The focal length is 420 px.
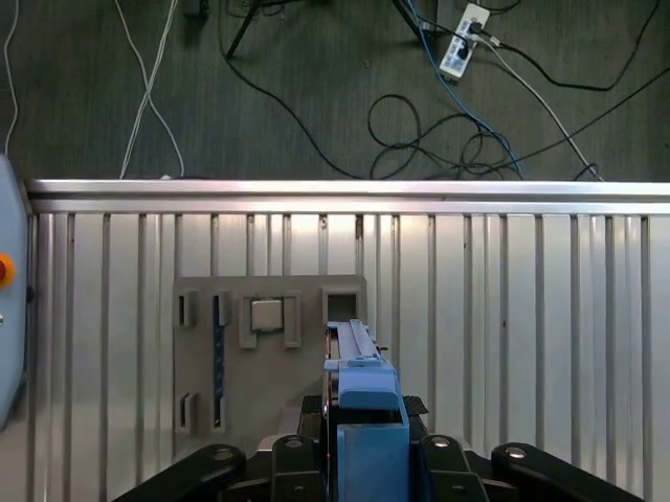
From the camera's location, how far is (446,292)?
459mm

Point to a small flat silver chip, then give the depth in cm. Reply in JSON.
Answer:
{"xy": [267, 314], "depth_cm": 43.9}

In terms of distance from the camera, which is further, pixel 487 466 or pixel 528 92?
pixel 528 92

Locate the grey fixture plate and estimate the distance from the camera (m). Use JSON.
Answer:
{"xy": [267, 387], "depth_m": 0.444}

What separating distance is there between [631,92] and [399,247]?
1355mm

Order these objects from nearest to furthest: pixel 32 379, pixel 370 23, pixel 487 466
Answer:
pixel 487 466 → pixel 32 379 → pixel 370 23

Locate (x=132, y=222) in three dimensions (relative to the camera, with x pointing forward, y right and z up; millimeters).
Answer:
(458, -222, 37)

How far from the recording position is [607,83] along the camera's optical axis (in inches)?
52.47

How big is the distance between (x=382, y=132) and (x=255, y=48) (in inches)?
19.07

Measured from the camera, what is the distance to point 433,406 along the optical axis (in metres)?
0.455

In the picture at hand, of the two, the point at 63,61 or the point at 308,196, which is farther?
the point at 63,61

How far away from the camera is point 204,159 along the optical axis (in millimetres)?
1309

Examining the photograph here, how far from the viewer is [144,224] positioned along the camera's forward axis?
46.3cm

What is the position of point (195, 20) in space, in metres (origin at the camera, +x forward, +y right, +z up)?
(1.318, -0.440, 0.755)

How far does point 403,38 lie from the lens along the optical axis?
1.315m

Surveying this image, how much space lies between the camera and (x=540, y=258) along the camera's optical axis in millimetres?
463

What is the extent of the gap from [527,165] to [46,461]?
1.376 meters

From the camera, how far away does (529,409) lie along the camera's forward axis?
0.456 meters

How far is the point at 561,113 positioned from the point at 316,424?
4.923ft
